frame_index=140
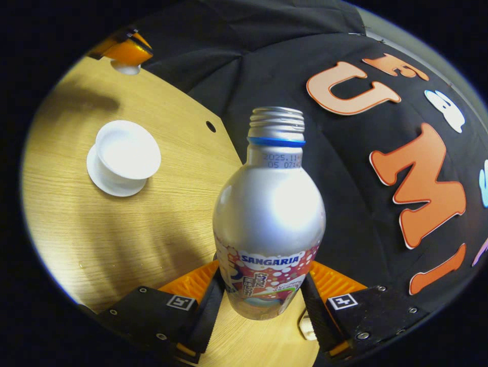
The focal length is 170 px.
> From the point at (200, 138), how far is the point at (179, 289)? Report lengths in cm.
The direct distance between the point at (200, 138) and the point at (179, 289) works out to 41.7 cm.
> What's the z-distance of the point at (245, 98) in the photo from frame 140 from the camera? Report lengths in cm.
The camera sees the point at (245, 98) in the photo from frame 140 at a depth of 52.0 cm.
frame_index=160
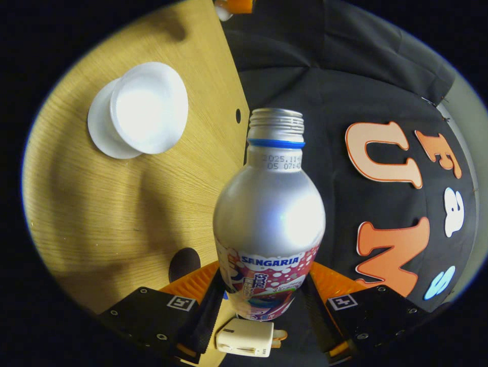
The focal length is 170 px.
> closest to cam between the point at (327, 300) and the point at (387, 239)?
For the point at (327, 300) versus the point at (387, 239), closer to the camera is the point at (327, 300).
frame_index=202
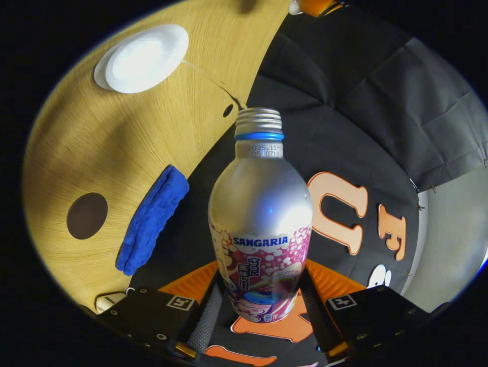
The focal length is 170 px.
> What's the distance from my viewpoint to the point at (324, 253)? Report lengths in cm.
Relative to the camera, the point at (324, 253) sits at a depth of 41.1 cm.
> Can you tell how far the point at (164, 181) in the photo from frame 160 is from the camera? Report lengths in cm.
The distance from the camera to the point at (164, 181) in the photo from frame 160 is 20.3 cm.
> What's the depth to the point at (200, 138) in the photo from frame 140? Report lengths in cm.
The point at (200, 138) in the photo from frame 140 sits 42.8 cm from the camera.
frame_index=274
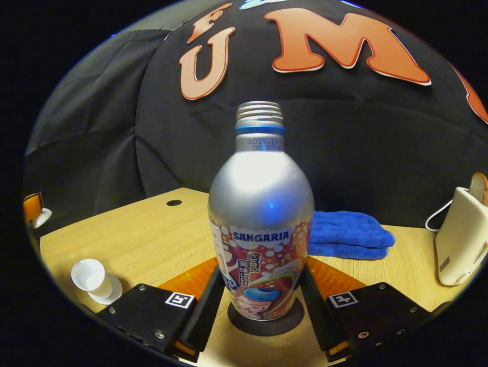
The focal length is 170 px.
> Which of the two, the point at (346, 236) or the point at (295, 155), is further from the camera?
Of the pair the point at (346, 236) and the point at (295, 155), the one farther out is the point at (295, 155).
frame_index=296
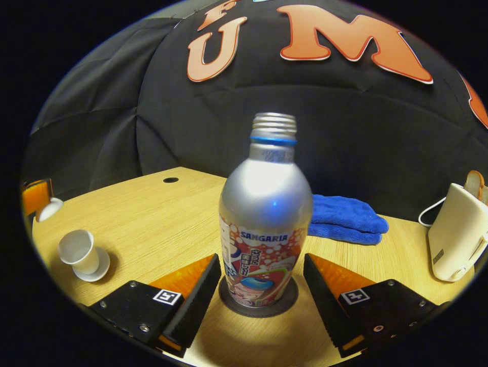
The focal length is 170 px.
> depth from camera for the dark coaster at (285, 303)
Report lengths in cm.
The dark coaster at (285, 303) lies at roughly 11.2 cm from the camera.
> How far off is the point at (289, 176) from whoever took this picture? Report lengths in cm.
The depth of the point at (289, 176) is 7.8 cm.
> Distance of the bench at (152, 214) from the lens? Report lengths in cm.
Looking through the camera, the bench at (152, 214) is about 28.6 cm away.
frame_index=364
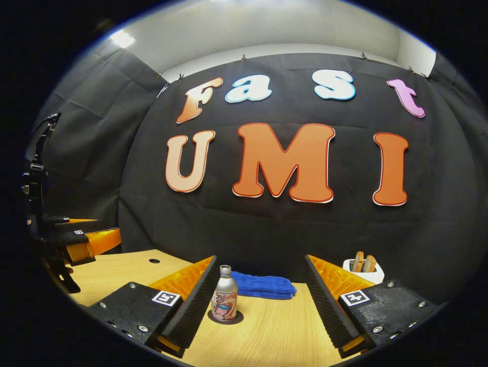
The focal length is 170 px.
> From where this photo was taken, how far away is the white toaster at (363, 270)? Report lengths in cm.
The white toaster at (363, 270) has a depth from the camera of 28.5 cm.
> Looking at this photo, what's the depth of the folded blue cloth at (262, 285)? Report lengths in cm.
Relative to the camera, the folded blue cloth at (262, 285) sits at a depth of 42.5 cm.
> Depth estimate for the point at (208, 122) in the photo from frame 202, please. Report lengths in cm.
Relative to the camera, the point at (208, 122) in the photo from frame 202 sits at a depth of 40.9 cm.
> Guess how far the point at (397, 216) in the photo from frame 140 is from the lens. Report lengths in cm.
The z-distance from the camera to the point at (397, 216) in the photo from frame 140 is 27.4 cm.
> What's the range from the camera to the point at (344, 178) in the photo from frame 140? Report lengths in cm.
The camera is separated from the point at (344, 178) in the photo from frame 140 by 37.3 cm.
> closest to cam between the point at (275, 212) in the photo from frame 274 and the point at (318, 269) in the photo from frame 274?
Of the point at (275, 212) in the photo from frame 274 and the point at (318, 269) in the photo from frame 274, nearest the camera position is the point at (275, 212) in the photo from frame 274.
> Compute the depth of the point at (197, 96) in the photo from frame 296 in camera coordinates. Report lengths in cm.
The point at (197, 96) in the photo from frame 296 sits 41.9 cm from the camera.
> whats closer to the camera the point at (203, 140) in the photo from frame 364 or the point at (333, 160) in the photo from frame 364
Comparing the point at (203, 140) in the photo from frame 364 and the point at (333, 160) in the photo from frame 364, the smaller distance from the camera belongs to the point at (333, 160) in the photo from frame 364.
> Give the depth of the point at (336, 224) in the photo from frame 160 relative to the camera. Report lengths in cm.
Relative to the camera, the point at (336, 224) in the photo from frame 160 sits at a depth of 38.5 cm.
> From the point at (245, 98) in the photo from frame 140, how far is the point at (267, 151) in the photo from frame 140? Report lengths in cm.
A straight line from the point at (245, 98) in the photo from frame 140 to the point at (267, 151) in the photo from frame 140 would be 55.5 cm long.
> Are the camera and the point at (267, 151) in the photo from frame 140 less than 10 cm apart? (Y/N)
Y
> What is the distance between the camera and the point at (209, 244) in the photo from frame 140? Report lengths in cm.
The point at (209, 244) in the photo from frame 140 lies at roughly 24.6 cm from the camera.
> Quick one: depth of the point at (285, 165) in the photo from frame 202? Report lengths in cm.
The distance between the camera and the point at (285, 165) in the photo from frame 202 comes out to 8.5 cm.
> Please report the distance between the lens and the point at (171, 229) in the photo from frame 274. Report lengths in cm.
The depth of the point at (171, 229) in the photo from frame 274 is 32.2 cm.
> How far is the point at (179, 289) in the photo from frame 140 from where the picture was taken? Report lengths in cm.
Along the camera's viewing axis, the point at (179, 289) in the photo from frame 140 is 8.4 cm out.
